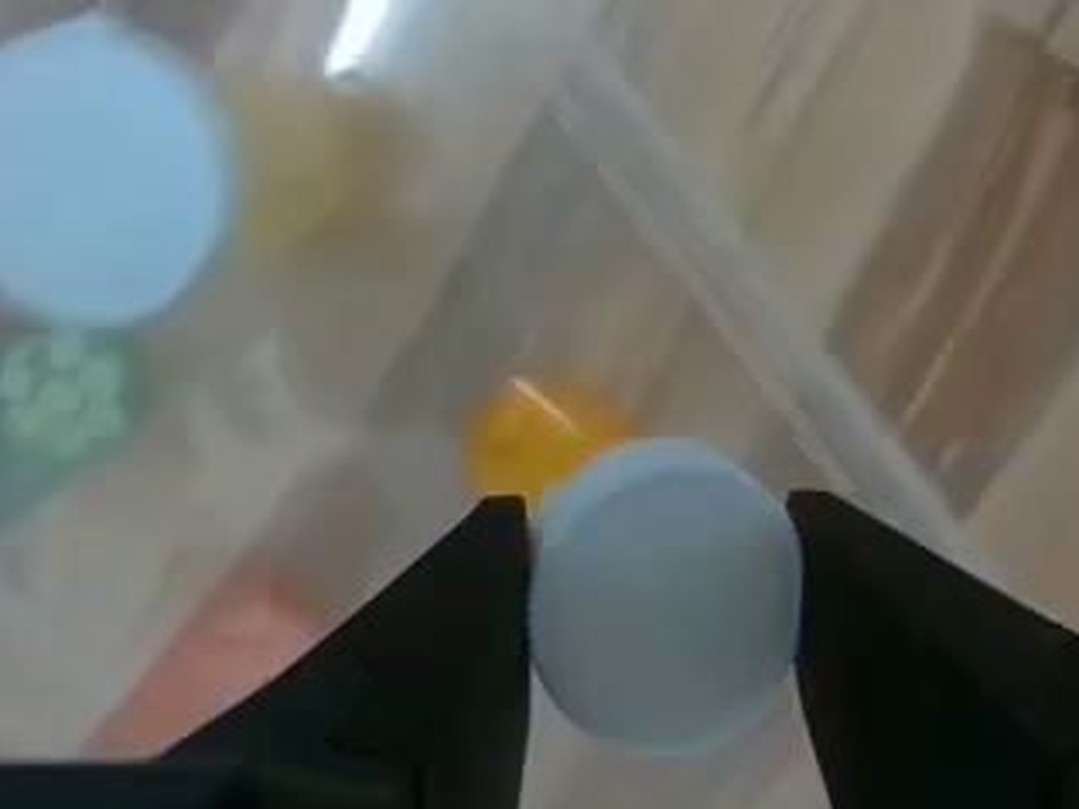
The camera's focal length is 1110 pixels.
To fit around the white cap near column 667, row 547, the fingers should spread 0.023m.
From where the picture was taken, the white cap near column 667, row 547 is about 0.089m away.
